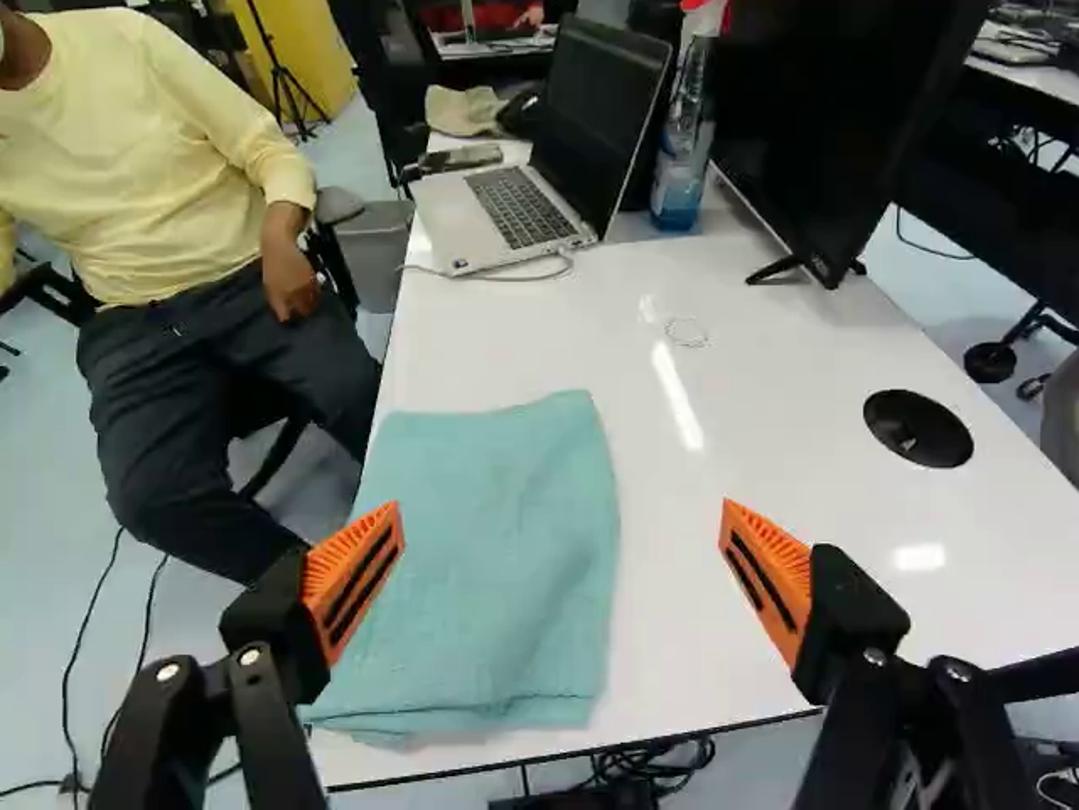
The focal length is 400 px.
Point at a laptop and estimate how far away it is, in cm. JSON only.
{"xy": [508, 203], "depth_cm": 64.2}
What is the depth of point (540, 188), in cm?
67.2
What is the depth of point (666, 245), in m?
0.575
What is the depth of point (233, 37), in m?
3.102
